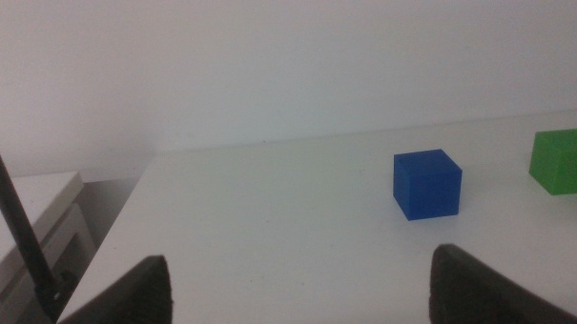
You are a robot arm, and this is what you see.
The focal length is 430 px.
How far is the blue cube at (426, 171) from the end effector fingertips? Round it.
Around 33 centimetres.
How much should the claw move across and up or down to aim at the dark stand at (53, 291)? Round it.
25 centimetres left, 20 centimetres down.
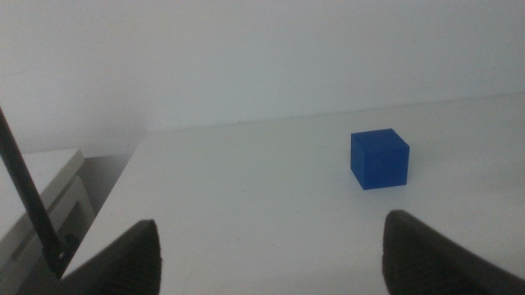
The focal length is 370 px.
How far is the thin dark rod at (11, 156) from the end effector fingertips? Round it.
Around 41 centimetres.
